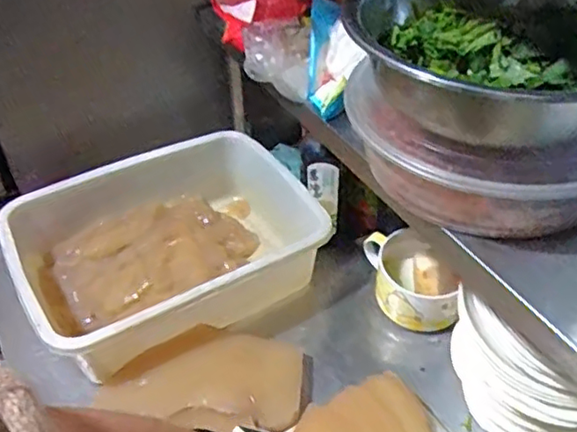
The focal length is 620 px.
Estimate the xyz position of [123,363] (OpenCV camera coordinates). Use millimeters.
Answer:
(-201, 181, 771)

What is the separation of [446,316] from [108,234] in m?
0.521

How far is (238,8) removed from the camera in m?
0.774

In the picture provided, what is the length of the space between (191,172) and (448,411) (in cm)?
53.5

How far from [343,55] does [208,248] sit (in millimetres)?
367

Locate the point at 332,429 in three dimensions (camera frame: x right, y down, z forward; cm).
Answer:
(5.0, 24.4, 70.2)

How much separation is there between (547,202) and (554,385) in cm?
23.9

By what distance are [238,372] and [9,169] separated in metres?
0.494

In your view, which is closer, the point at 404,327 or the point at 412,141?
the point at 412,141

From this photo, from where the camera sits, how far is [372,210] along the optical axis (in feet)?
3.094

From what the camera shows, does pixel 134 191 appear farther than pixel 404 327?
Yes

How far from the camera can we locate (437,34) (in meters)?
0.582

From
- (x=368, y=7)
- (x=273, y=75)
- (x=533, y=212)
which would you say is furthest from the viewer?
(x=273, y=75)

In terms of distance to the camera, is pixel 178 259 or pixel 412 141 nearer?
pixel 412 141

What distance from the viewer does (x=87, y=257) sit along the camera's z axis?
913mm

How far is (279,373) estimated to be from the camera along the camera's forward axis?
0.780m

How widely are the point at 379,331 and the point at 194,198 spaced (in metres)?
0.373

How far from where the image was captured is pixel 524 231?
530 mm

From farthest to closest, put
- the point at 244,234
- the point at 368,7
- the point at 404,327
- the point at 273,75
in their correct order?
the point at 244,234 > the point at 404,327 > the point at 273,75 > the point at 368,7

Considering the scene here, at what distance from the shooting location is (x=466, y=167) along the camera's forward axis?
0.528m

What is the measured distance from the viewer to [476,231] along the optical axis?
540 mm

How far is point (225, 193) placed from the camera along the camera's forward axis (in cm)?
104.3

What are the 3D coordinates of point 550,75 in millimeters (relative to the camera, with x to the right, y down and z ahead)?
(218, -118, 499)
